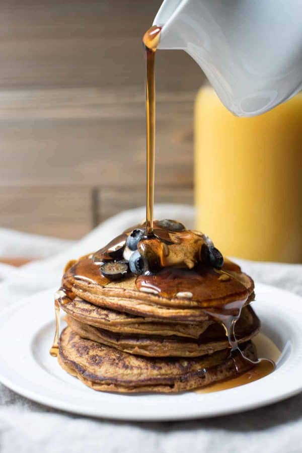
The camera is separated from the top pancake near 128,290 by 46 cm.
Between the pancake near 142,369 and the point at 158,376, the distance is 1 cm.
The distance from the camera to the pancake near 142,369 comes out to 46 cm.
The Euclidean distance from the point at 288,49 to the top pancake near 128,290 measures 15 cm.
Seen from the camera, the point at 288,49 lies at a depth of 46 cm.
